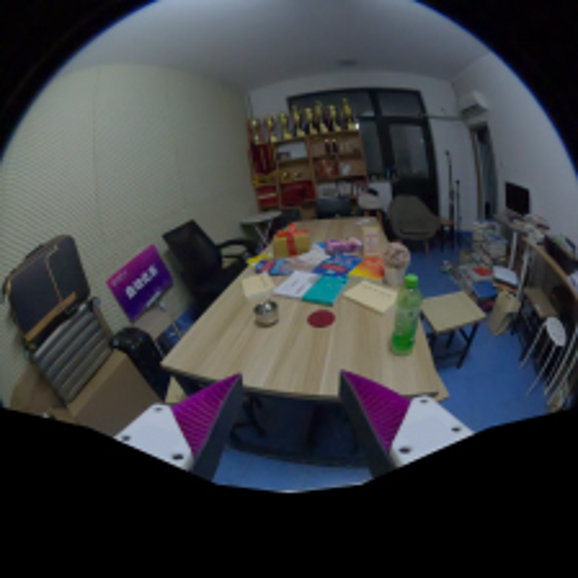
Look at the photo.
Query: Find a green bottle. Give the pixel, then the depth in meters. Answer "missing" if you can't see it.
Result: [406, 318], 0.5 m
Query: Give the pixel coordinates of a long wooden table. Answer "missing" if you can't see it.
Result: [290, 341]
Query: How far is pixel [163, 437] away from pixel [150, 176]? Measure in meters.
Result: 2.1 m
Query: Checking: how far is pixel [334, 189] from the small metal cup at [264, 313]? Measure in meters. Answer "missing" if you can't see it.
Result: 3.0 m
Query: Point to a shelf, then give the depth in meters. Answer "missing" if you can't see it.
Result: [305, 161], 3.0 m
